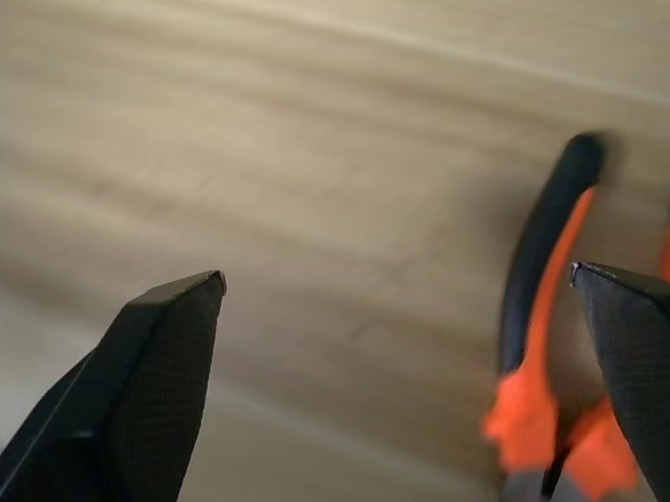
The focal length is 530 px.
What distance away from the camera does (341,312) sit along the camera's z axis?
0.594ft

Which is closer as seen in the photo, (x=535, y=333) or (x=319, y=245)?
(x=535, y=333)

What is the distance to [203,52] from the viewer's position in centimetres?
20.2

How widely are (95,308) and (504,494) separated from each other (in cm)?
15.2

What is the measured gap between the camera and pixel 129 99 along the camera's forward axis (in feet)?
0.672

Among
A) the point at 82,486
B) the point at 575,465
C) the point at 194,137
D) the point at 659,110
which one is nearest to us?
the point at 82,486

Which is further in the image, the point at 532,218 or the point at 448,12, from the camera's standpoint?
the point at 448,12

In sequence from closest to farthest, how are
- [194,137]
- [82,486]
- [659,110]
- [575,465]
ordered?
[82,486]
[575,465]
[659,110]
[194,137]

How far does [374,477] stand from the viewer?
17.2 centimetres

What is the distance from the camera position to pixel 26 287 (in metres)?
0.202

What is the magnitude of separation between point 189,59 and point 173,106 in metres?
0.020

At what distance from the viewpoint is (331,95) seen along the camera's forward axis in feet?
0.629

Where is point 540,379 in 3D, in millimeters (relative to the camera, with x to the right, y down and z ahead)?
(60, 37, 151)

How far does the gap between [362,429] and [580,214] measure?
0.098 meters

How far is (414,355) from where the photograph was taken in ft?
0.574

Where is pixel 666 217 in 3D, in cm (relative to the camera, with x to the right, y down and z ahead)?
(10.7, -1.1, 16.5)

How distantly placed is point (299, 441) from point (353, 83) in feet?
0.415

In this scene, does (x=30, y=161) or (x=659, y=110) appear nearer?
(x=659, y=110)

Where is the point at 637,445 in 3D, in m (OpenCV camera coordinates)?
(0.049, 0.031, 0.084)

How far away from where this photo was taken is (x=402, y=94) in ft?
0.614

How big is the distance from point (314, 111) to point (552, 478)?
0.142 metres

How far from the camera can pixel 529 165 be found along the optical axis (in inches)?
6.90

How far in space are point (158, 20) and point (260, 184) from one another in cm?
8.1
